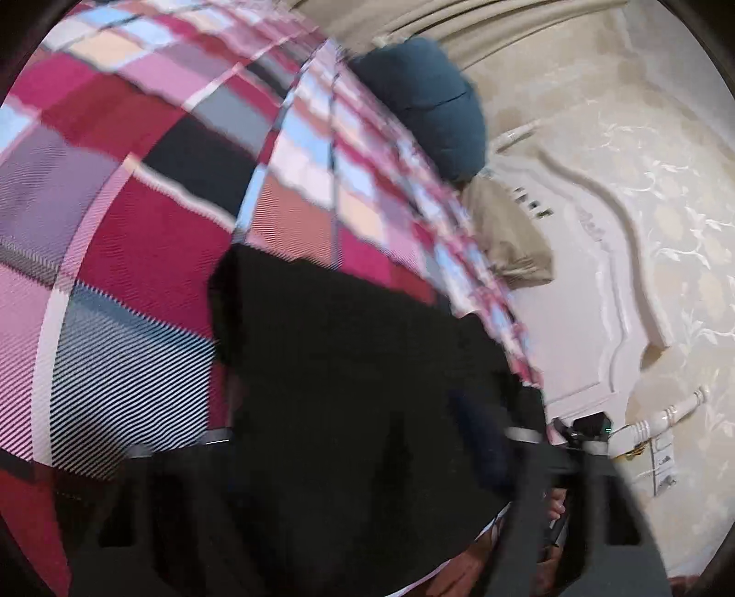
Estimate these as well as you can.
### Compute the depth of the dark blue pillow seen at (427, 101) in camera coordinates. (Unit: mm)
Around 638 mm.

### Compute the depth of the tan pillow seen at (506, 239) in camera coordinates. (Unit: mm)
Around 794 mm.

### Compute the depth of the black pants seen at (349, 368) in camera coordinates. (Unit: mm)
Around 140 mm.

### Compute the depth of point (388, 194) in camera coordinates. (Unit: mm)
Around 345 mm.

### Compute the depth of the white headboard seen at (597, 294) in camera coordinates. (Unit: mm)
Around 774 mm.

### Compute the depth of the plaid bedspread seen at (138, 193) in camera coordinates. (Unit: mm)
Around 84 mm.

